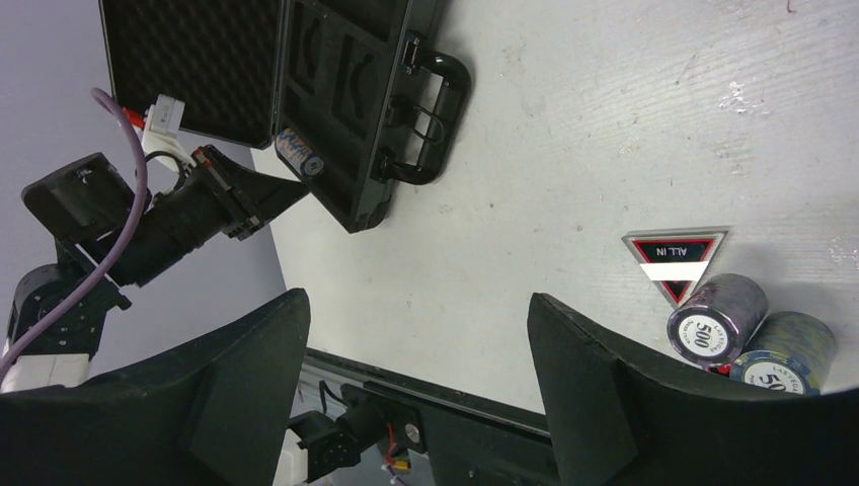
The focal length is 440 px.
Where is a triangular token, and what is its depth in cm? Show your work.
Position in the image: (672, 252)
Endpoints: (646, 275), (702, 228)
Apparent span = sqrt((702 - 646)^2 + (275 - 228)^2) = 73 px
Real span: about 5.2 cm
Distance from the camera = focal length * real span / apparent span = 440 * 5.2 / 73 = 31.3 cm
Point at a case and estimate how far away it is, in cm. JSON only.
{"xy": [308, 66], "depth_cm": 52.8}
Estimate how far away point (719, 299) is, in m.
0.265
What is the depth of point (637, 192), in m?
0.335
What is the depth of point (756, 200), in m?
0.281
